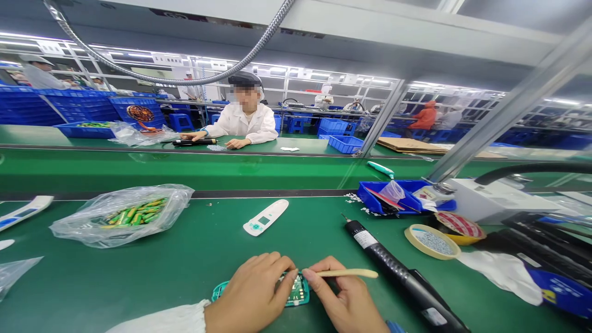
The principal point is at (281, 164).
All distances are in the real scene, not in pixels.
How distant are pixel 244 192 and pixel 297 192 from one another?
0.523 feet

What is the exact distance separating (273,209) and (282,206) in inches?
1.08

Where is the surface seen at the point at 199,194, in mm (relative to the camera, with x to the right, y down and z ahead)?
(-231, 112, 403)

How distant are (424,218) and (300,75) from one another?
3.58 metres

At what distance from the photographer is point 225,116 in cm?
97.3

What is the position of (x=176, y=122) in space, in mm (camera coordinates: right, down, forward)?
(-2063, -1112, 2804)

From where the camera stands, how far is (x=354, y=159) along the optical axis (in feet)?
2.60

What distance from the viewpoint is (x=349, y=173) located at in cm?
85.3

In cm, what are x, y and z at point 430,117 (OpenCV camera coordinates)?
(372.8, -157.2, 355.4)

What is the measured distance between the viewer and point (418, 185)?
45.3cm

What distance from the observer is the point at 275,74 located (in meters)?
3.33

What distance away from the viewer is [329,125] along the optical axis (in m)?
2.95

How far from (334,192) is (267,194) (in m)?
0.21

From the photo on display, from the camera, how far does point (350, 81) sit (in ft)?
10.26

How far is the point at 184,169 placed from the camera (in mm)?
856

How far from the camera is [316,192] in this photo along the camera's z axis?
445 millimetres

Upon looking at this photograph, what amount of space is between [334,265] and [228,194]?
0.32 meters

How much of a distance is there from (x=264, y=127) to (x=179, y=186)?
733 millimetres
